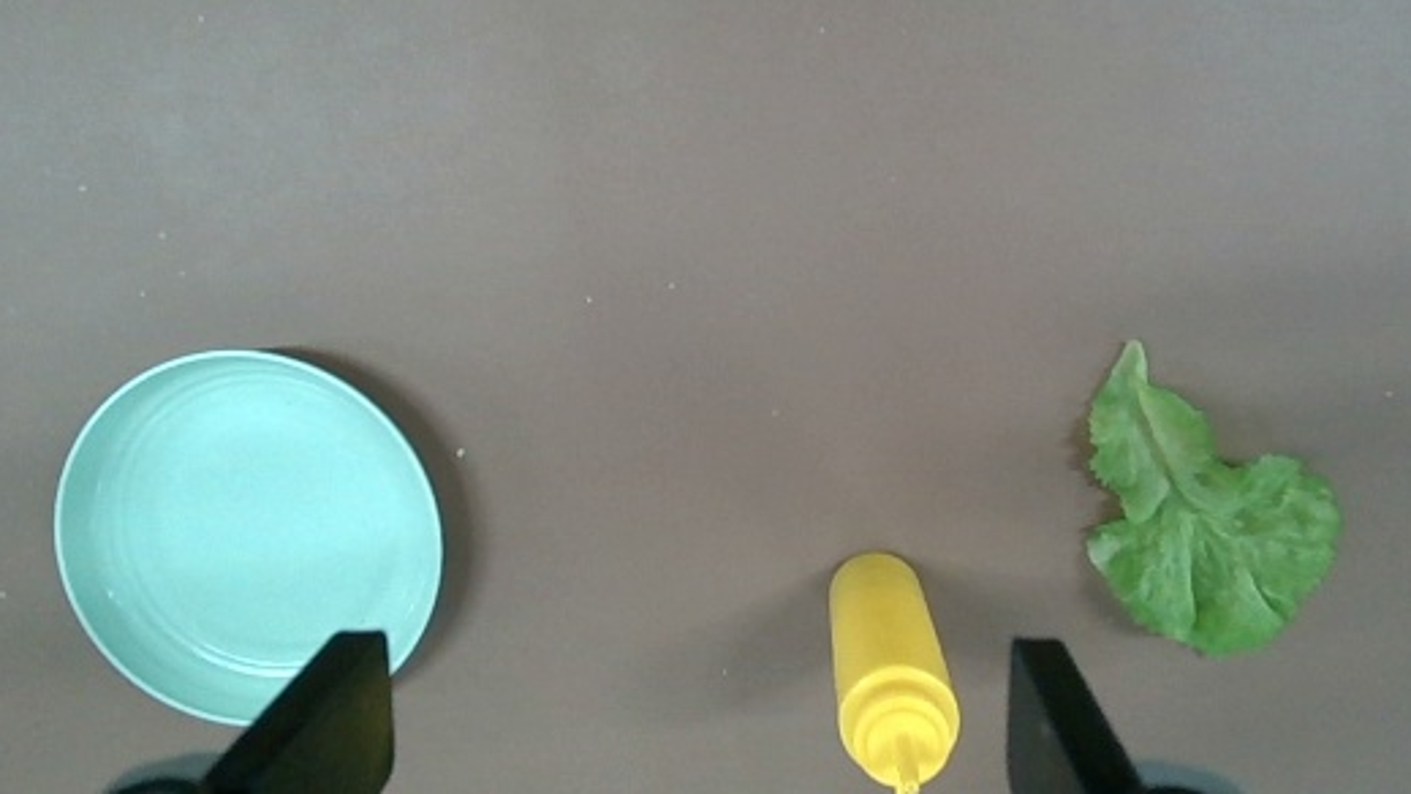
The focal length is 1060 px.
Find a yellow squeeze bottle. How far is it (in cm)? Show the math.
Pixel: (890, 670)
Edge pixels: (847, 747), (959, 714)
Apparent size = √((959 - 847)² + (747 - 714)²) = 117 px
Physical size ≈ 4.6 cm
Distance from the camera = focal length · physical size / apparent size = 1060 · 4.6 / 117 = 41.7 cm
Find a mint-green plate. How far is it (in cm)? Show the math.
Pixel: (243, 518)
Edge pixels: (69, 592), (419, 465)
Apparent size = √((419 - 69)² + (592 - 465)²) = 372 px
Physical size ≈ 19.4 cm
Distance from the camera = focal length · physical size / apparent size = 1060 · 19.4 / 372 = 55.3 cm
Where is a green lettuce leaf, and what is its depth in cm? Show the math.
Pixel: (1216, 547)
Edge pixels: (1094, 449), (1299, 602)
Apparent size = √((1299 - 1094)² + (602 - 449)²) = 256 px
Physical size ≈ 13.6 cm
Distance from the camera = focal length · physical size / apparent size = 1060 · 13.6 / 256 = 56.3 cm
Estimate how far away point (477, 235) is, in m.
0.533
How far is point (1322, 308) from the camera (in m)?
0.529
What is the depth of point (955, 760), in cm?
56.2
